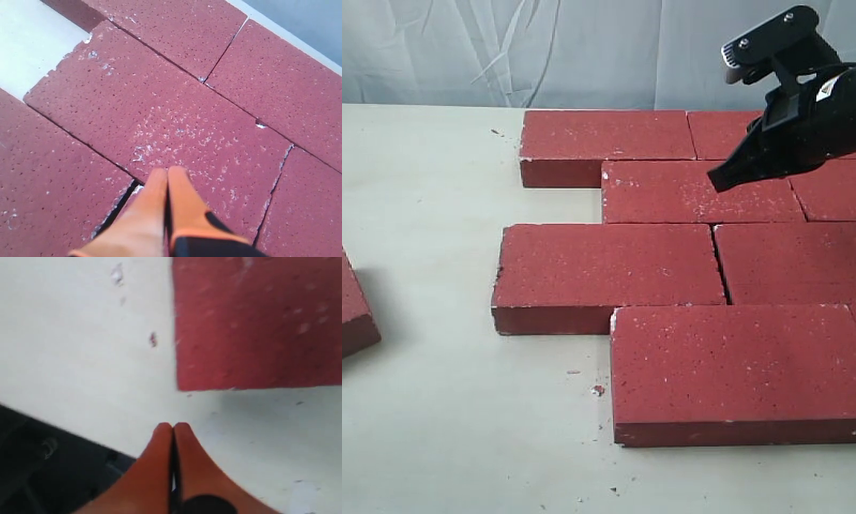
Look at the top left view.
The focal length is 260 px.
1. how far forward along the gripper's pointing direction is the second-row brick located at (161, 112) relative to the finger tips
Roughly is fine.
14cm.
